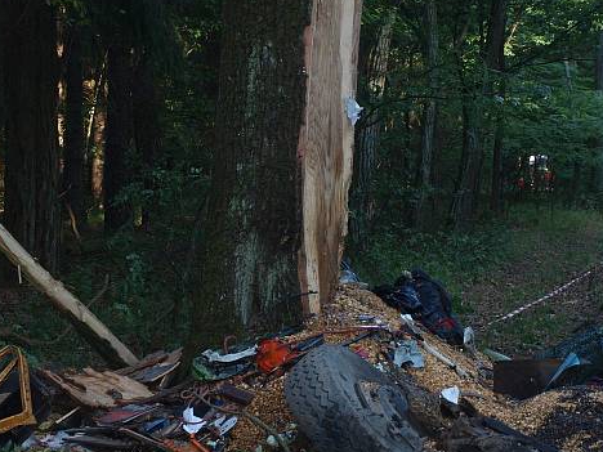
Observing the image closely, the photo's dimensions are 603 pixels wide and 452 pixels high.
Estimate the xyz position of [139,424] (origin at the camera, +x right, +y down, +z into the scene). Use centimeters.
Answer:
(-107, 131, 660)

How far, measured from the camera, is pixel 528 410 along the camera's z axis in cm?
691

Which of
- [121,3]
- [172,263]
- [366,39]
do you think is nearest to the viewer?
[172,263]

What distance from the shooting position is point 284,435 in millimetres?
6361

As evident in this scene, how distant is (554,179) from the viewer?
2906 cm

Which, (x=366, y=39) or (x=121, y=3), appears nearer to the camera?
(x=121, y=3)

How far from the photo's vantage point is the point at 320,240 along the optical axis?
7.88 m

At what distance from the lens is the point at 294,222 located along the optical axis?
7549mm

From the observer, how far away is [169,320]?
12083 mm

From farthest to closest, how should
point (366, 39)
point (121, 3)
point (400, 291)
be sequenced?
point (366, 39)
point (121, 3)
point (400, 291)

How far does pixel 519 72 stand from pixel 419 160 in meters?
4.13

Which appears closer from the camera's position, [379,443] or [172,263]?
[379,443]

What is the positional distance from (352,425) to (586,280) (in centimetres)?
1249

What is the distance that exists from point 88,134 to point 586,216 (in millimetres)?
12773

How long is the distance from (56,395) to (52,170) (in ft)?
28.0

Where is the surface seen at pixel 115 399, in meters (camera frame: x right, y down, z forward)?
(-1.32, 1.23, 7.05)

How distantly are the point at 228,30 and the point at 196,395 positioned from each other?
2807 millimetres

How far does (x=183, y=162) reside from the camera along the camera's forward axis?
12919mm

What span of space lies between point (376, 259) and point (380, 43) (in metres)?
3.79

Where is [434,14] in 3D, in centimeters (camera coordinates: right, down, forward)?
(268, -425, 2022)

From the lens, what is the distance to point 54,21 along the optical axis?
14.7 meters

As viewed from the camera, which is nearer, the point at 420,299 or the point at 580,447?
the point at 580,447

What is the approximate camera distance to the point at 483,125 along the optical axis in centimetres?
2032
